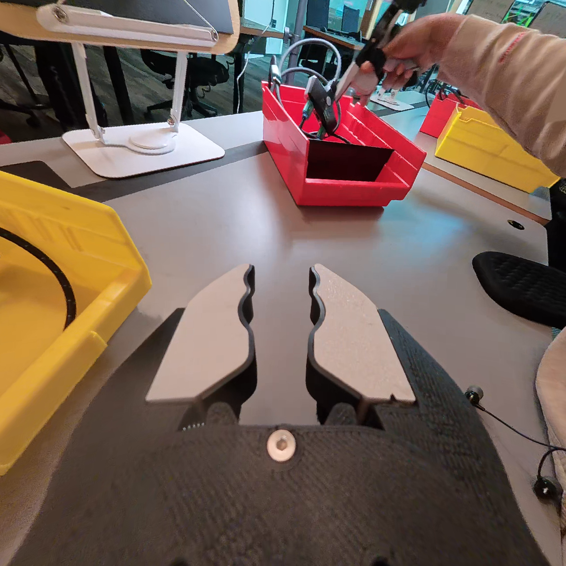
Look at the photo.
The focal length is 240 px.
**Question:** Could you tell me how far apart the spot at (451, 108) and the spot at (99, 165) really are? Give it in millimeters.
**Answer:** My estimate is 972 mm.

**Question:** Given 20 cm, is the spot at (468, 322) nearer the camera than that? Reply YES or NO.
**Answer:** NO

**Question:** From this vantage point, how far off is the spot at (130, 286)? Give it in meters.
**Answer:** The spot at (130, 286) sits about 0.190 m away.

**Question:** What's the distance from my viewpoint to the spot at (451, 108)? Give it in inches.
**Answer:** 29.5 in from the camera.

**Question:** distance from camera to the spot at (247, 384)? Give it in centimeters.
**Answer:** The depth is 7.4 cm.

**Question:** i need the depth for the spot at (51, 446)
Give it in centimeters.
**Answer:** I'd say 15.8 cm.

